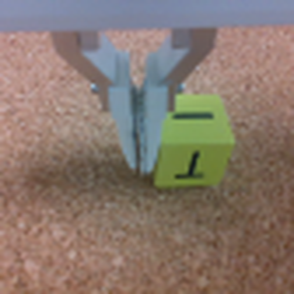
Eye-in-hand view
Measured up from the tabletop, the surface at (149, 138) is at 0.036 metres.
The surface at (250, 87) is 0.000 metres above the tabletop.
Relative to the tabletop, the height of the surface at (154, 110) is 0.052 metres.
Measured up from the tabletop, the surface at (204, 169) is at 0.018 metres.
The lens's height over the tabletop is 0.159 metres.
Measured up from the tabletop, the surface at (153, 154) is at 0.026 metres.
